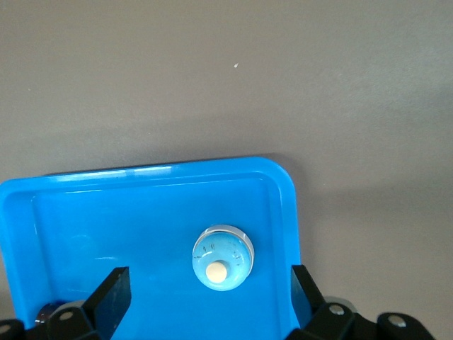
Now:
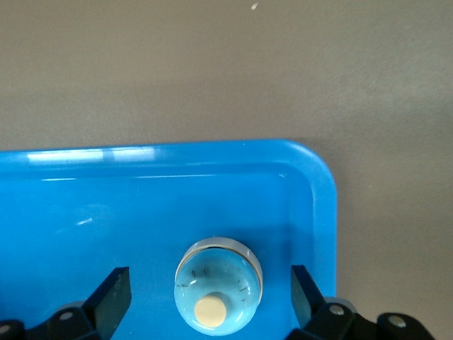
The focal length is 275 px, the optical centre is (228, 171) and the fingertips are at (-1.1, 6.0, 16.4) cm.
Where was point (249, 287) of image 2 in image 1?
[242, 256]
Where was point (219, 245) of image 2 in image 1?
[222, 230]
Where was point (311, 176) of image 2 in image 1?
[278, 181]
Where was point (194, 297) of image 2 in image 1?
[205, 264]
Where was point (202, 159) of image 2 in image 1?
[202, 172]
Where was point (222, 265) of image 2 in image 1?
[223, 242]
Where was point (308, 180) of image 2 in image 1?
[276, 183]
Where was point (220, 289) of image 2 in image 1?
[222, 258]
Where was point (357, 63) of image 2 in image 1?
[309, 99]
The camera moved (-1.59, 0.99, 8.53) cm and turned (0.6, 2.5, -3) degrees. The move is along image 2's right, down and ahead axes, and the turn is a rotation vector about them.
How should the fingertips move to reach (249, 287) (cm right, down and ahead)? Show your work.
Match in image 1: (242, 256)
Lens distortion: small
With the camera's turn undone = (242, 256) rotated by (-0.6, -2.5, 3) degrees = (225, 259)
Parallax in y = 259 - 287 = -28 px
Pixels from centre = 259 - 171 = 88 px
Depth = (focal length * move down - pixels from centre * move ahead) / parallax = (275 * 0.99 - 88 * 8.53) / (-28) = (272.25 - 750.64) / (-28) = -478.39 / (-28) = 17.1 cm
Right of the camera = (x - centre x) * depth / focal length = (249 - 228) * 17.1 / 275 = 1.3 cm
Down from the camera = (y - centre y) * depth / focal length = (287 - 171) * 17.1 / 275 = 7.2 cm
From the fingertips = (right, down, depth) - fingertips = (1.3, 7.2, 17.1) - (-1.1, 6.0, 16.4) = (2.4, 1.2, 0.7) cm
If I closed now, would that point be between the fingertips? maybe
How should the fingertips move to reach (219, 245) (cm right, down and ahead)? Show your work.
Match in image 1: (222, 230)
Lens distortion: small
With the camera's turn undone = (222, 230) rotated by (-0.6, -2.5, 3) degrees = (207, 232)
Parallax in y = 232 - 245 = -13 px
Pixels from centre = 232 - 171 = 61 px
Depth = (focal length * move down - pixels from centre * move ahead) / parallax = (275 * 0.99 - 61 * 8.53) / (-13) = (272.25 - 520.33) / (-13) = -248.08 / (-13) = 19.1 cm
Right of the camera = (x - centre x) * depth / focal length = (219 - 228) * 19.1 / 275 = -0.6 cm
Down from the camera = (y - centre y) * depth / focal length = (245 - 171) * 19.1 / 275 = 5.1 cm
From the fingertips = (right, down, depth) - fingertips = (-0.6, 5.1, 19.1) - (-1.1, 6.0, 16.4) = (0.5, -0.9, 2.7) cm
If I closed now, would that point be between the fingertips? no
